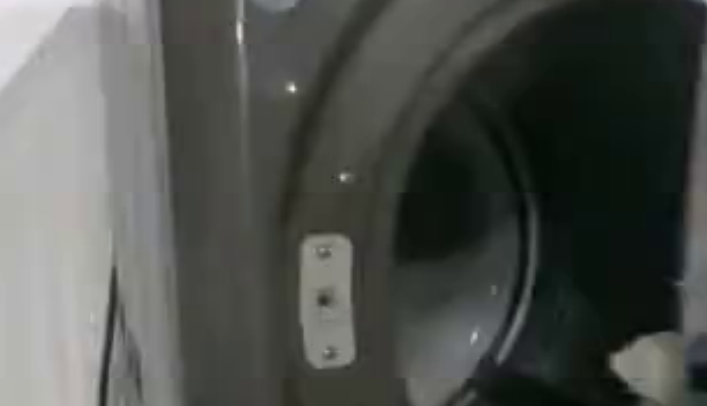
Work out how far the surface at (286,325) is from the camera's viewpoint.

49.9 centimetres

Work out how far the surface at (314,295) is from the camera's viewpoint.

50.9 centimetres

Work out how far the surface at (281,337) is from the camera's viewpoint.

49.6 centimetres

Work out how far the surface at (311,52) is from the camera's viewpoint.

50.7 centimetres

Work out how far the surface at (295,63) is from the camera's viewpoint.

50.3 centimetres

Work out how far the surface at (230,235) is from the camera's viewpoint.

49.2 centimetres

